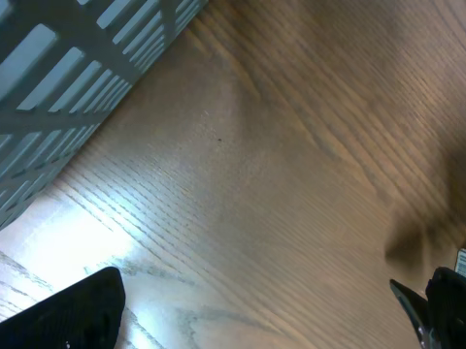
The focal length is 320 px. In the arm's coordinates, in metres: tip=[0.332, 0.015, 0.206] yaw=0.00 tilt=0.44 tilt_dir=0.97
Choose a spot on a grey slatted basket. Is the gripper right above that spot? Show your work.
Grey slatted basket: pixel (58, 54)
Where the gripper would land: (214, 188)
Error right in the picture ~ -0.068 m
Error up in the picture ~ 0.074 m
Picture right, in the arm's axes = (cos(yaw), sin(yaw)) = (cos(0.00), sin(0.00)) = (1.000, 0.000)
Picture up, in the arm's axes = (-sin(yaw), cos(yaw)) = (0.000, 1.000)
Move = error right * picture right + error up * picture up = -0.068 * (1.000, 0.000) + 0.074 * (0.000, 1.000) = (-0.068, 0.074) m
Target = tip + move = (0.332, 0.015) + (-0.068, 0.074) = (0.264, 0.089) m
Distance to move = sqrt((-0.068)**2 + 0.074**2) = 0.100 m
Lined up (within 0.02 m)? 0.100 >= 0.02, so no
